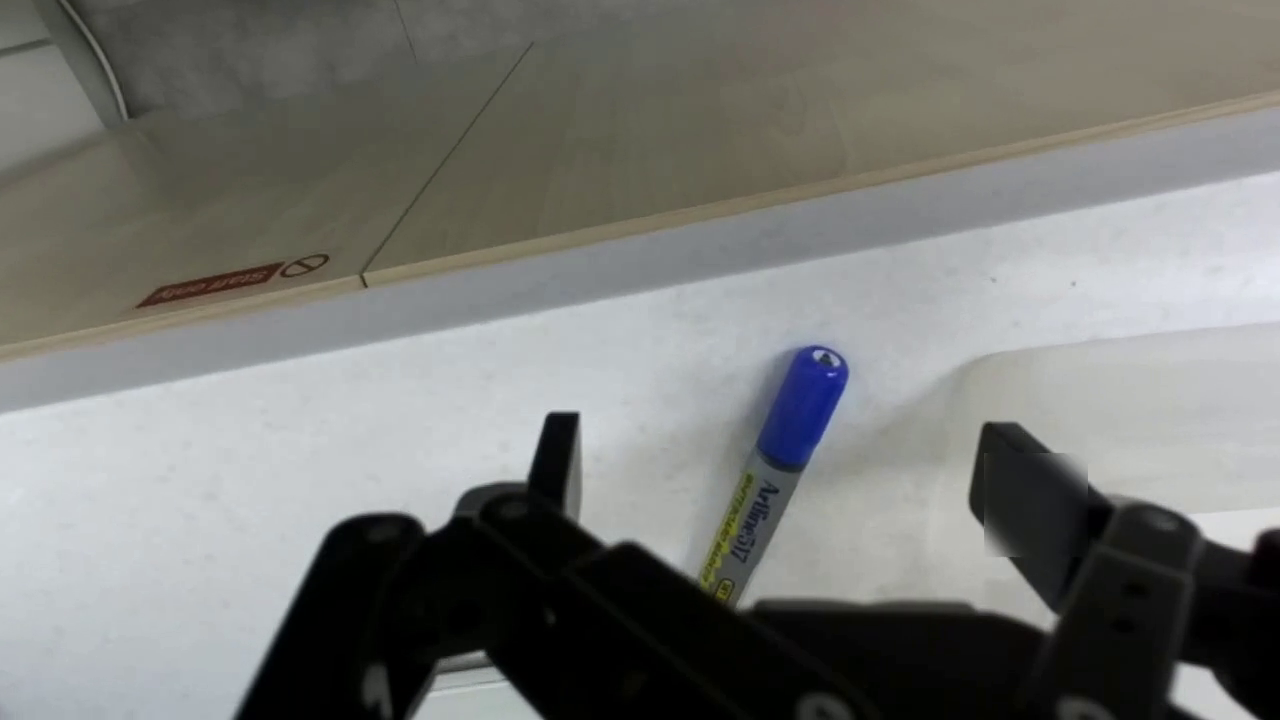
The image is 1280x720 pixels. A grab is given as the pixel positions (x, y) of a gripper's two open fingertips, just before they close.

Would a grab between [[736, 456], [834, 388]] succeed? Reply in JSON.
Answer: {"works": false, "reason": "too_narrow"}

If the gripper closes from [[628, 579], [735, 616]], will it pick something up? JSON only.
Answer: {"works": false, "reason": "misses"}

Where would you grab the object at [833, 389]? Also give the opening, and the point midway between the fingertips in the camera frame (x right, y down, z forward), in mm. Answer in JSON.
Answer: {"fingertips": [[709, 454], [817, 477]], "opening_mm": 39, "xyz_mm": [41, 35, 250]}

